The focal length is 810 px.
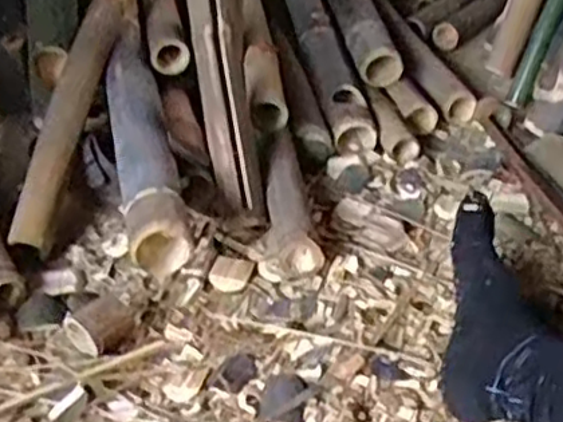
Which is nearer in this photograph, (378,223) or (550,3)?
(378,223)

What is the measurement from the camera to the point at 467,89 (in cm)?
118.5

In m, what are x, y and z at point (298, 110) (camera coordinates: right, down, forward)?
(0.024, -0.140, 1.137)

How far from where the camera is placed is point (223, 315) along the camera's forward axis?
850 mm

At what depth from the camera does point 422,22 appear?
1.475 m

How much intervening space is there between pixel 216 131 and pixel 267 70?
6.50 inches

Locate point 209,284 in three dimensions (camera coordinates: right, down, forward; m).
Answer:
(-0.078, 0.081, 0.894)

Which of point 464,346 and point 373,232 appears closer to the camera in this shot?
point 464,346

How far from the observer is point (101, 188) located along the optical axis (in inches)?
39.75

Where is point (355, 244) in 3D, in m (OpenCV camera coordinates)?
(0.086, 0.039, 0.938)

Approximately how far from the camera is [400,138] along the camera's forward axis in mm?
1109

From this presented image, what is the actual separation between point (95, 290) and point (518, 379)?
1.515 feet

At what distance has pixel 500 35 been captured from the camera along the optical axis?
4.421ft

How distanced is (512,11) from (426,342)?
71.0cm

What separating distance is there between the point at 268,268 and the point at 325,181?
8.13 inches

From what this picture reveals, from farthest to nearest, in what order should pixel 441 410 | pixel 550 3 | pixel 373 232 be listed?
pixel 550 3 > pixel 373 232 > pixel 441 410

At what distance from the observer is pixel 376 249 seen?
93.6cm

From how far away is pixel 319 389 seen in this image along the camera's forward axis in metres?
0.764

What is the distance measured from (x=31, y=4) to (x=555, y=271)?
29.18 inches

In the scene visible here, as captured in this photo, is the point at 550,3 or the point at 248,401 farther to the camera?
the point at 550,3

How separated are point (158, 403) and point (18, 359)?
15.0cm

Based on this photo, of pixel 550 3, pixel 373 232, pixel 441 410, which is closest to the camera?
pixel 441 410

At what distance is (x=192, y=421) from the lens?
2.404ft
